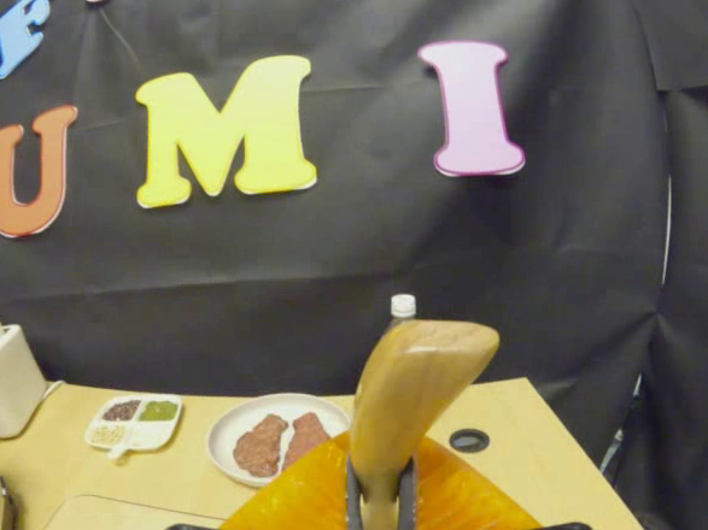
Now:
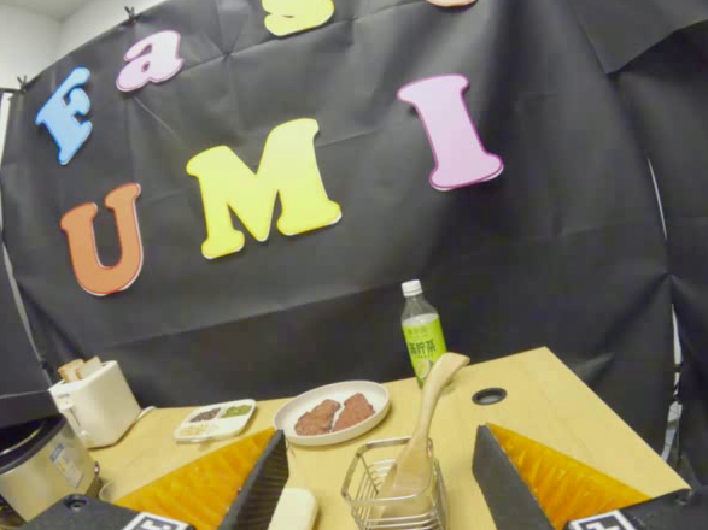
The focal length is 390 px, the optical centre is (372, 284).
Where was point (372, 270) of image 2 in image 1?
[342, 253]
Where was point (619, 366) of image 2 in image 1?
[579, 394]
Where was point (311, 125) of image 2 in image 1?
[302, 66]
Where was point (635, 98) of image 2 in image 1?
[680, 123]
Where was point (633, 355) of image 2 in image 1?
[596, 386]
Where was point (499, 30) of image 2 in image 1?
[556, 12]
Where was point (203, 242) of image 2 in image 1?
[140, 187]
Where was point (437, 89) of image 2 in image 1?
[468, 57]
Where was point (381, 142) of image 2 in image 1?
[385, 103]
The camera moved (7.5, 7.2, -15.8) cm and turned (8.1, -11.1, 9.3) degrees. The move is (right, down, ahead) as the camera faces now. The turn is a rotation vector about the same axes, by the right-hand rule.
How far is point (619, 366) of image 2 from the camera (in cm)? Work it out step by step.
Same point in image 1: (579, 394)
Lens distortion: too large to triangulate
Estimated depth ≈ 81.2 cm
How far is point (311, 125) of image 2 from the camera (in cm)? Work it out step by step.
Same point in image 1: (302, 66)
Lens distortion: too large to triangulate
Estimated depth ≈ 84.5 cm
